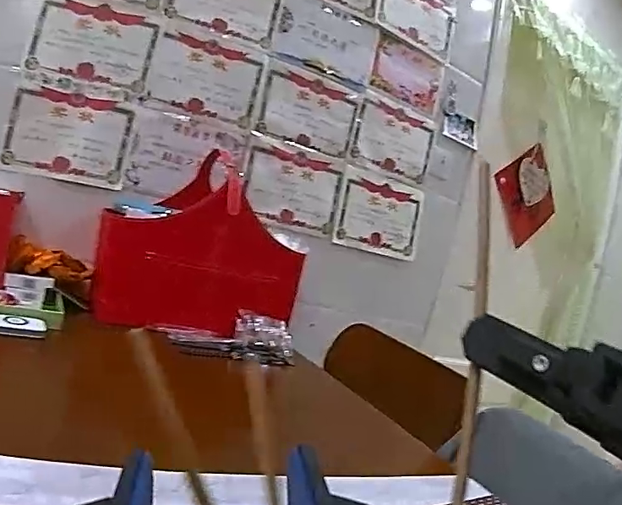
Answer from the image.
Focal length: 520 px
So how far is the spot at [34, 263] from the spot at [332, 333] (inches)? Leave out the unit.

32.0

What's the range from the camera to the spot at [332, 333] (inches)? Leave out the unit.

55.9

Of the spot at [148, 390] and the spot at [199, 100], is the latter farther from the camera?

yes

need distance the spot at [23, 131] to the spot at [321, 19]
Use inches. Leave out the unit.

30.5

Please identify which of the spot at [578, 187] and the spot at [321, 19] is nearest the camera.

spot at [321, 19]

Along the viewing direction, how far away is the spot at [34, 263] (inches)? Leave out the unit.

35.4

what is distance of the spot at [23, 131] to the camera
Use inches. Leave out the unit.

37.7

